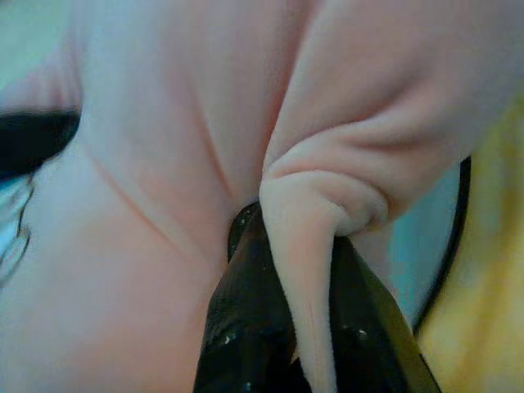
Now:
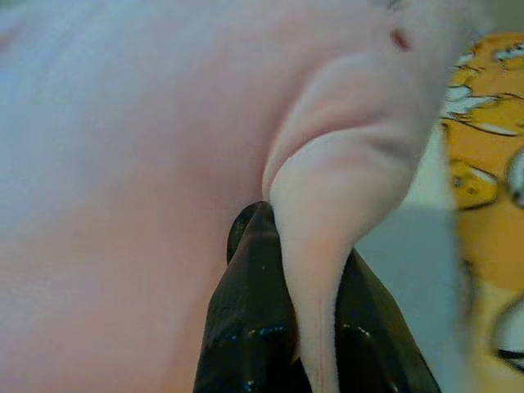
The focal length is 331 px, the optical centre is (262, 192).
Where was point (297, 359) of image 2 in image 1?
on the gripper
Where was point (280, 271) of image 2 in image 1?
on the gripper
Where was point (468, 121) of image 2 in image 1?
out of view
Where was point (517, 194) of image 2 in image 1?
out of view
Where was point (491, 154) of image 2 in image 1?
out of view
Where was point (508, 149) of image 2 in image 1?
out of view
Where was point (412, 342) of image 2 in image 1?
on the gripper
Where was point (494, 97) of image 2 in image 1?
out of view
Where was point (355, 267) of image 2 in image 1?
on the gripper
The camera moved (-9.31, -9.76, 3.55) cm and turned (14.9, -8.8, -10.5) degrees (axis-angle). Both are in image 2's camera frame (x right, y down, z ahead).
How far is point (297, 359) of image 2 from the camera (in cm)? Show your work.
Same point in image 1: it moves with the camera, so can't triangulate
Depth ≈ 5.8 cm
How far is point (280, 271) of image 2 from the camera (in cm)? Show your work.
Same point in image 1: it moves with the camera, so can't triangulate
Depth ≈ 6.3 cm
